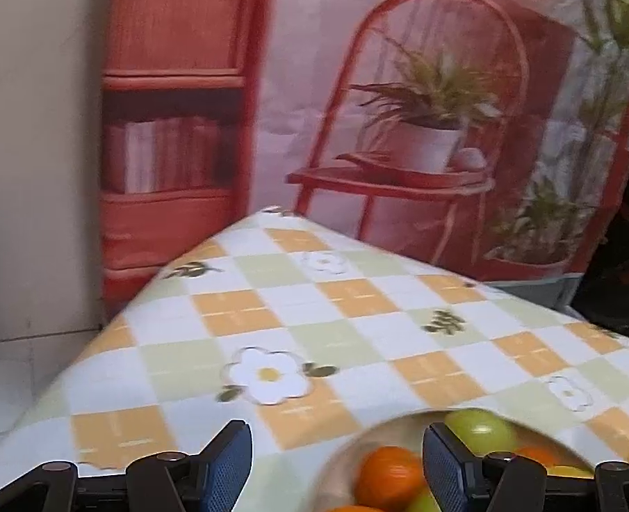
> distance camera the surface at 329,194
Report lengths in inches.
32.9 in
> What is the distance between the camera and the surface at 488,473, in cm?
9.9 cm
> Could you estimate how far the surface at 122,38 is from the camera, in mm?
570 mm
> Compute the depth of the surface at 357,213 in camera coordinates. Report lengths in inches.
34.6 in
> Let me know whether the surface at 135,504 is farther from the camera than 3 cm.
yes
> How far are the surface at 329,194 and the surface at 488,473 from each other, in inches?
29.6 in
